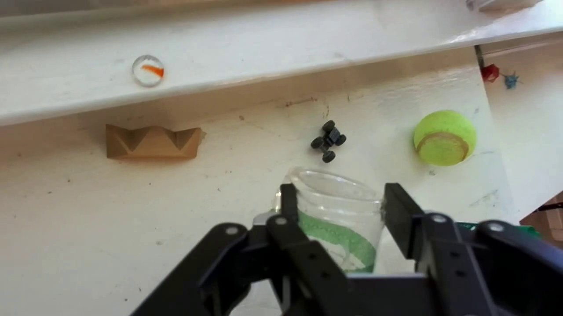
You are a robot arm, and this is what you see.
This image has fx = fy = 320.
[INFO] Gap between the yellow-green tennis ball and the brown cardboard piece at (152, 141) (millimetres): 236 mm
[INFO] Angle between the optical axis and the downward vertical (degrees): 27 deg
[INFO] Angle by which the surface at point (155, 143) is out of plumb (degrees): 86 deg
